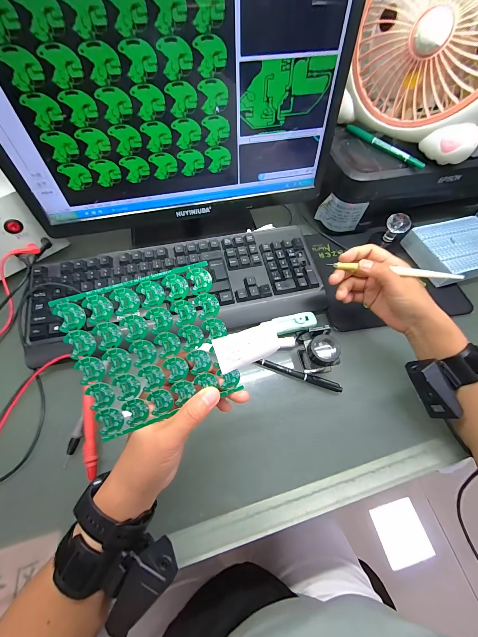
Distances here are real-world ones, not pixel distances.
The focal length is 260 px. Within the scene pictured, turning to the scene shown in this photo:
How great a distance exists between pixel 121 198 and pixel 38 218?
118mm

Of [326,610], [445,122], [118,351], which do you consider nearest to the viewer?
[118,351]

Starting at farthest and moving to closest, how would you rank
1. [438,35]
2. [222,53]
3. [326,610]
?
[438,35], [222,53], [326,610]

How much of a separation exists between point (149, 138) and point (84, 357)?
285 millimetres

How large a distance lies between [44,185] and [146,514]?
40.0cm

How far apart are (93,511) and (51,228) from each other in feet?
1.223

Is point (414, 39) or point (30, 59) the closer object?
point (30, 59)

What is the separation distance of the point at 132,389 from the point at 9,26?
34.5 centimetres

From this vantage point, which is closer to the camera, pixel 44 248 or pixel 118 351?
pixel 118 351

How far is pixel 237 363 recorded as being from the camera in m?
0.225

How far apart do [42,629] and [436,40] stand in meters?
0.699

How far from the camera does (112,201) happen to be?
36.6 cm

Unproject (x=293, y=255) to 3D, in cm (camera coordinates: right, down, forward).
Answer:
(9.0, -10.4, 42.1)

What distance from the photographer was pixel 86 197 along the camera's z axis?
0.358 metres

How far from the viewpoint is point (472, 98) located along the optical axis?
334 mm

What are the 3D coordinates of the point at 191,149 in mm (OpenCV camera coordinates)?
(-64, -227, 342)

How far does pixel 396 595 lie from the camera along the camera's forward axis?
1.046 metres

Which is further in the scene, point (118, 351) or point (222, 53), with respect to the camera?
point (222, 53)

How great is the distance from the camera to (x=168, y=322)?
0.213 metres

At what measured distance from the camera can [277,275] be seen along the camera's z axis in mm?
402

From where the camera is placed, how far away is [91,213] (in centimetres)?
37.3

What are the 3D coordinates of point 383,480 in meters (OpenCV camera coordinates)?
(0.172, 0.193, 0.304)

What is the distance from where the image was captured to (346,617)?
0.723ft
